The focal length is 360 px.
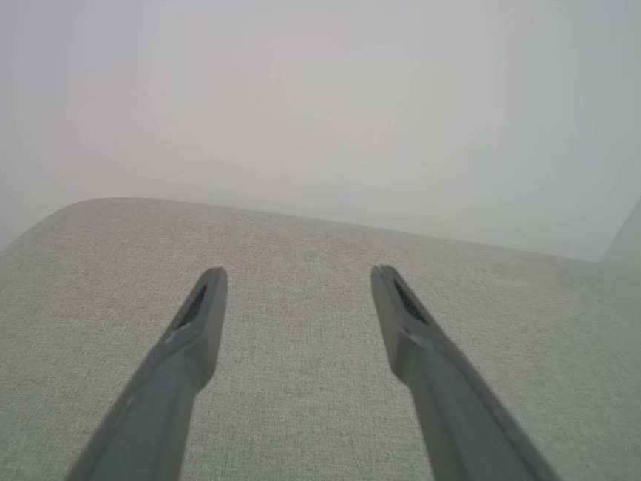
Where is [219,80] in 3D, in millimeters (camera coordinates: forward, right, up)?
(562, -160, 257)

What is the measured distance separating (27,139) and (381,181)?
2.047 feet

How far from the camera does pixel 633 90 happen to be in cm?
63.4

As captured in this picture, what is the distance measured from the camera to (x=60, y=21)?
49.2cm

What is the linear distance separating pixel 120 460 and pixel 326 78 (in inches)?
23.63

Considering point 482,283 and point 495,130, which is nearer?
point 482,283

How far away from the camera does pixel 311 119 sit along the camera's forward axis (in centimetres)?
60.8

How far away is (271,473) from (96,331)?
0.545 ft

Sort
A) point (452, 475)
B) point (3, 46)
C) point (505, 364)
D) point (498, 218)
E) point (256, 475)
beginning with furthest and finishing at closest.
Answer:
point (498, 218)
point (3, 46)
point (505, 364)
point (256, 475)
point (452, 475)

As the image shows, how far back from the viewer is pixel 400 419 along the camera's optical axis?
0.24 m

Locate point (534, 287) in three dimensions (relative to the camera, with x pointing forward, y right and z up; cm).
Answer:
(37.8, 21.6, -4.7)

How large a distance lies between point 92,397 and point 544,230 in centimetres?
83.3

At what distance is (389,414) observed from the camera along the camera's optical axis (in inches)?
9.68

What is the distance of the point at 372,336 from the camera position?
298mm

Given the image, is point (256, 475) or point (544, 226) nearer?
point (256, 475)

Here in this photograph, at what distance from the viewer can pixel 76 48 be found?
1.689 feet

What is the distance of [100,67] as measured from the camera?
0.53 meters

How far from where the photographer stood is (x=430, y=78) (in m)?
0.59

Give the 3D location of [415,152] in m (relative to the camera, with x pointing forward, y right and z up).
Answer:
(0.658, 0.172, 0.158)

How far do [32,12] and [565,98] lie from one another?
86.6 cm

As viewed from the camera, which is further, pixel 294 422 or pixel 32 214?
pixel 32 214

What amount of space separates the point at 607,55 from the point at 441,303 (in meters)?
0.58

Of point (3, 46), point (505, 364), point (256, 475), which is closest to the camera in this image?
point (256, 475)
